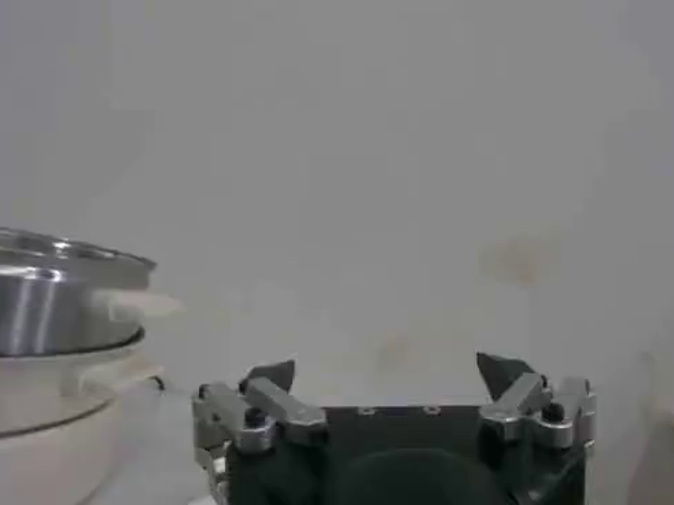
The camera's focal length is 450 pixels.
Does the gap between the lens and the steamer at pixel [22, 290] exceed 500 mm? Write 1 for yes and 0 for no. 0
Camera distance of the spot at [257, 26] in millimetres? Around 773 mm
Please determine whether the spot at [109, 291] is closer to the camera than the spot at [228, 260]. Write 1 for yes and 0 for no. 1
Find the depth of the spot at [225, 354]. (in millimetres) Around 742 mm
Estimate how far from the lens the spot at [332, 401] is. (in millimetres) Around 702 mm
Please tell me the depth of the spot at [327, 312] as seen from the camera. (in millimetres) Around 718 mm
